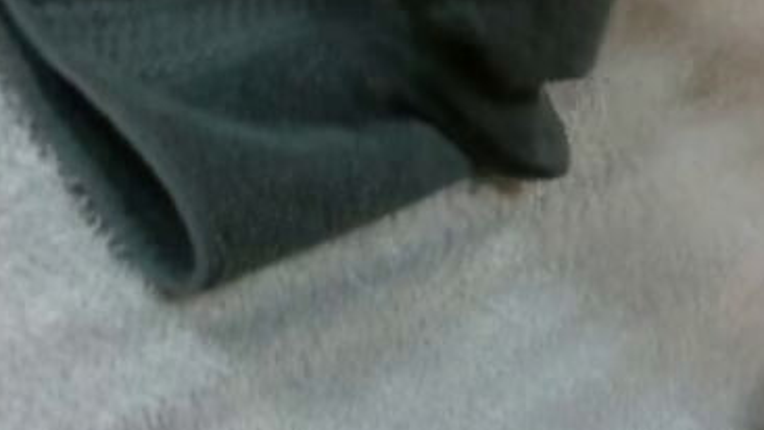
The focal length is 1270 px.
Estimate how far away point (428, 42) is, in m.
0.386
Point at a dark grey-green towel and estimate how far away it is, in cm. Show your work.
Location: (241, 94)
Endpoints: (8, 75), (594, 55)
Apparent size = √((594 − 8)² + (75 − 55)²) = 586 px
True size ≈ 16.6 cm
Distance = focal length × true size ÷ apparent size = 1270 × 16.6 ÷ 586 = 36.0 cm
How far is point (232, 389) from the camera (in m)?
0.341
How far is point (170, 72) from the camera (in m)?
0.354
